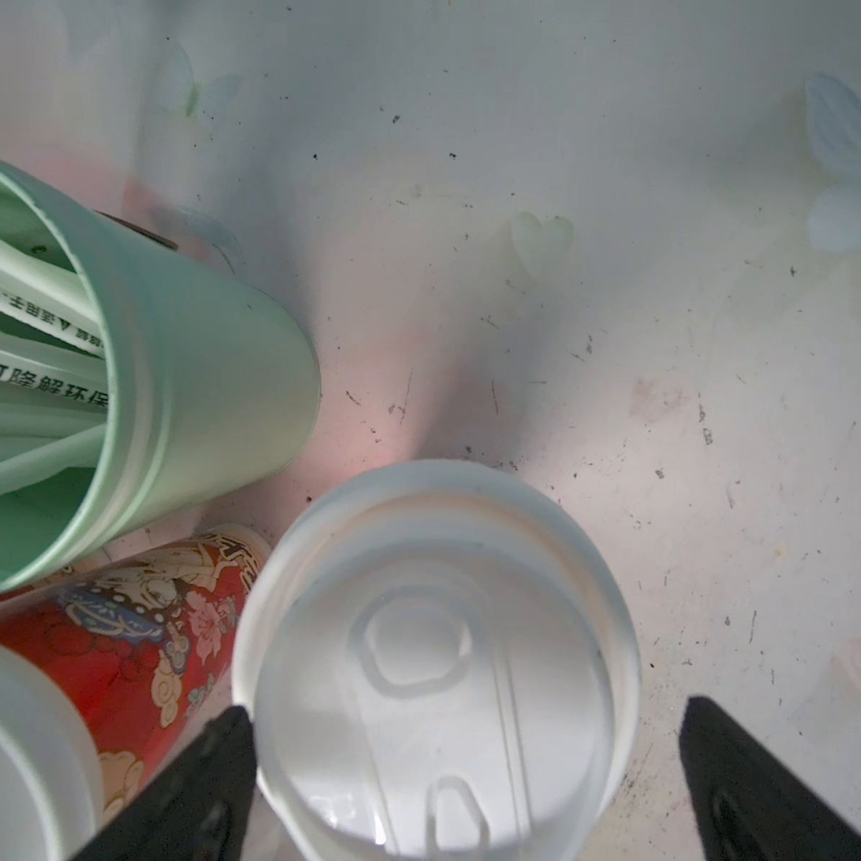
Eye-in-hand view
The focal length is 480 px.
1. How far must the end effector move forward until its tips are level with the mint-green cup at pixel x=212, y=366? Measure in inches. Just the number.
3.5
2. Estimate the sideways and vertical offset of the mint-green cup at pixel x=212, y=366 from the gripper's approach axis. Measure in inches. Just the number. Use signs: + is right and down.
[-3.2, -1.5]
